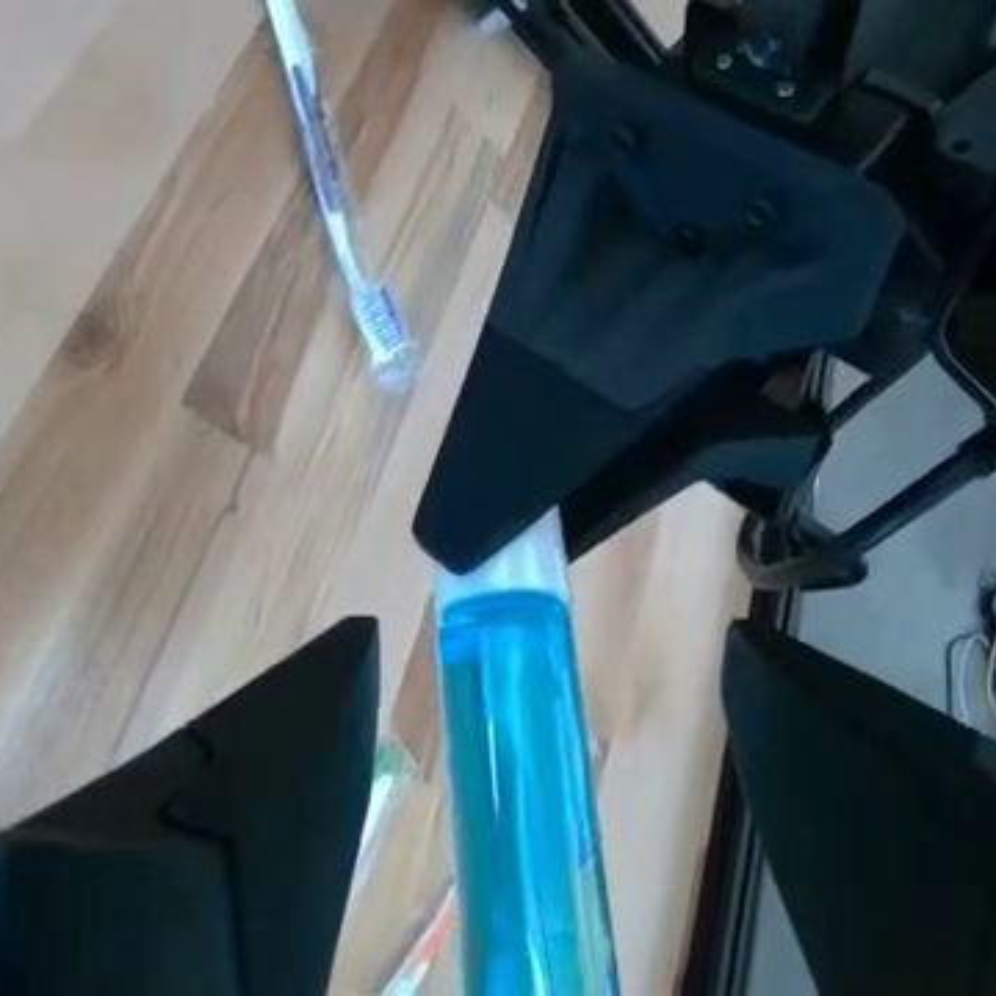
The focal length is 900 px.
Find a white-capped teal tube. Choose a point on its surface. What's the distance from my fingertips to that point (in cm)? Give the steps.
Where the fingertips would meet: pixel (554, 653), depth: about 10.9 cm
White-capped teal tube: pixel (538, 950), depth: about 11.4 cm
Ahead = object depth - fingertip depth = 11.4 - 10.9 = 0.5 cm
Right of the fingertips: about -0.2 cm
Down from the fingertips: about 3.9 cm
Straight-line distance = sqrt(ahead^2 + right^2 + down^2) = sqrt(0.5^2 + (-0.2)^2 + 3.9^2) = 3.9 cm
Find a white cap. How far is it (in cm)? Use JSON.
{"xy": [527, 568], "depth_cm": 14.1}
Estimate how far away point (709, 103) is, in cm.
12.6
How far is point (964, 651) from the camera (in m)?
2.951
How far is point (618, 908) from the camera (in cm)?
43.1
